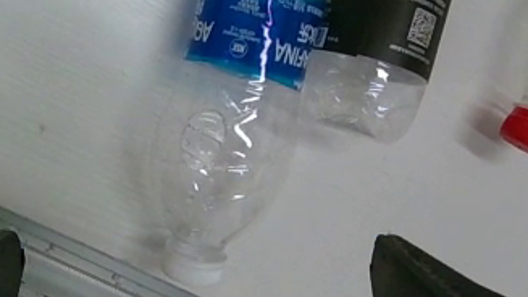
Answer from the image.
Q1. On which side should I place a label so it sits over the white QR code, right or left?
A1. right

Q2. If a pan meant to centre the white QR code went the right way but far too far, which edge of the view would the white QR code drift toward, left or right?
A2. left

